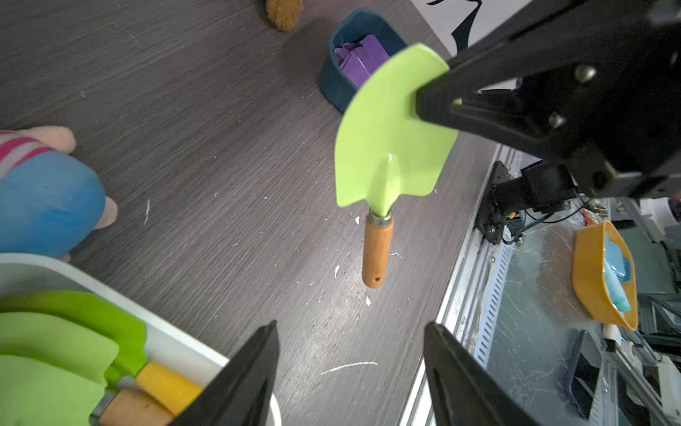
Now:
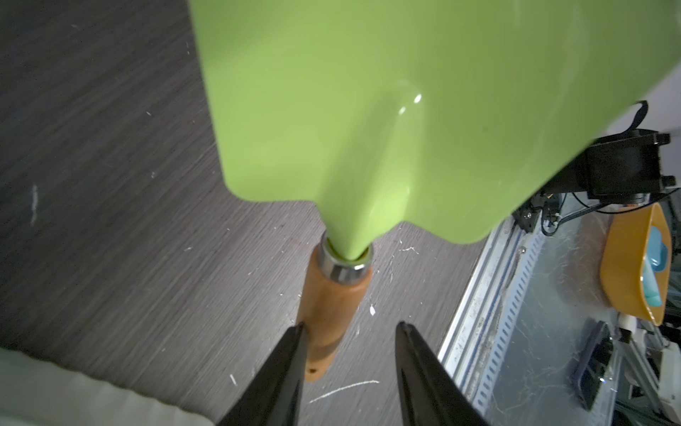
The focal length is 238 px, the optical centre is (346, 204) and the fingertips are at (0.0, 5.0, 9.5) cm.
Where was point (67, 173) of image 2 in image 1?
[167, 192]
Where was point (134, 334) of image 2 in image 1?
[198, 302]
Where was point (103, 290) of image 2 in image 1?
[181, 269]
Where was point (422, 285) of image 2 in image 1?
[407, 284]
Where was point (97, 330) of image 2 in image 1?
[176, 296]
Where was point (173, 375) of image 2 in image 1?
[222, 336]
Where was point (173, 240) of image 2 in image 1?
[226, 238]
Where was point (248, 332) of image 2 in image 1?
[274, 309]
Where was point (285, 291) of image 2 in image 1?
[300, 280]
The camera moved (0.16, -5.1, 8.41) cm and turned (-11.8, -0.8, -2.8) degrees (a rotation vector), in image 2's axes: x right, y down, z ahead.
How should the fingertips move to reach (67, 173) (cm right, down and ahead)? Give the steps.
Match in image 1: (167, 192)
Lens distortion: small
Without the rotation = (167, 192) rotated by (11.8, 0.8, 2.8) degrees = (168, 133)
Parallax in x = 168 - 67 = 101 px
Pixels from centre = 168 - 346 = -178 px
Depth = (focal length * move right - pixels from centre * move ahead) / parallax = (238 * 0.16 - (-178) * 8.41) / 101 = (38.08 - (-1496.98)) / 101 = 1535.06 / 101 = 15.2 cm
Right of the camera = (x - centre x) * depth / focal length = (67 - 346) * 15.2 / 238 = -17.8 cm
Down from the camera = (y - centre y) * depth / focal length = (173 - 204) * 15.2 / 238 = -2.0 cm
From the fingertips = (right, down, depth) - fingertips = (-17.8, -2.0, 15.2) - (0.0, 5.0, 9.5) = (-17.8, -7.0, 5.7) cm
Would closing now pinch that exact spot? no
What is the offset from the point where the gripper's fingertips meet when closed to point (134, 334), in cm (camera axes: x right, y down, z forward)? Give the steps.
Match in image 1: (198, 302)
Lens distortion: small
Without the rotation = (198, 302) rotated by (11.8, 0.8, 2.8) degrees = (208, 241)
Parallax in y = 241 - 334 = -93 px
Pixels from centre = 241 - 204 = 37 px
Depth = (focal length * move down - pixels from centre * move ahead) / parallax = (238 * (-5.1) - 37 * 8.41) / (-93) = (-1213.8 - 311.17) / (-93) = -1524.97 / (-93) = 16.4 cm
Right of the camera ≈ -14.7 cm
Down from the camera ≈ 8.4 cm
From the fingertips = (right, down, depth) - fingertips = (-14.7, 8.4, 16.4) - (0.0, 5.0, 9.5) = (-14.7, 3.4, 6.9) cm
Would closing now pinch that exact spot? no
